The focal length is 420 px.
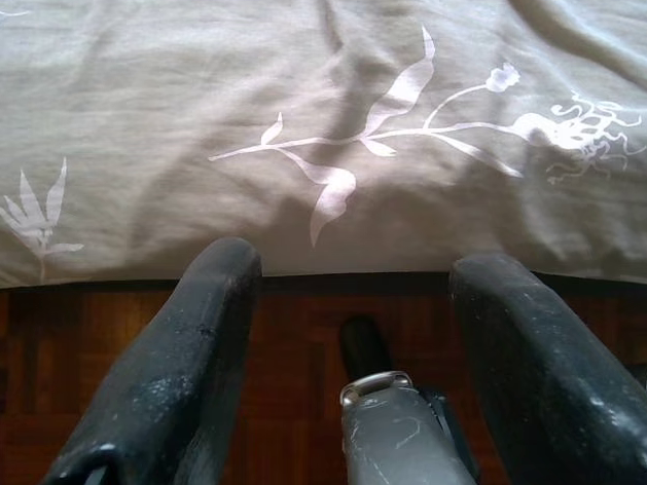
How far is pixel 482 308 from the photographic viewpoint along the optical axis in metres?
0.09

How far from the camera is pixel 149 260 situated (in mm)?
274

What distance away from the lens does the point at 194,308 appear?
67 millimetres

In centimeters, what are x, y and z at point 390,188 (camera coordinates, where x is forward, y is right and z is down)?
(24.8, 4.0, -3.2)

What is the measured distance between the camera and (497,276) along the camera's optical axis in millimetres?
84

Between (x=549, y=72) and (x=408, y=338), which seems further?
(x=408, y=338)

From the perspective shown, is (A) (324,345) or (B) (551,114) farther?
(A) (324,345)

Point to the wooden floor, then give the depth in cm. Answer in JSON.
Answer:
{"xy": [301, 367], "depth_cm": 71.7}

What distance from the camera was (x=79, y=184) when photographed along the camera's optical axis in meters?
0.26

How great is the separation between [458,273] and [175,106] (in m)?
0.22

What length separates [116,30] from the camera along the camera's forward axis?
10.10 inches

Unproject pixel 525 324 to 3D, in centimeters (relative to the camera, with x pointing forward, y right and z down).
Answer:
(6.9, 3.4, 1.4)

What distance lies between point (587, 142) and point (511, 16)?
8.9 centimetres

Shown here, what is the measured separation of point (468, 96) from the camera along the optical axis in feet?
0.80

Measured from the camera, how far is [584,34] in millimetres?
248

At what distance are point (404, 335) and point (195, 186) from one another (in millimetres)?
533

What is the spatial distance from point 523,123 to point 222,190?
0.18m
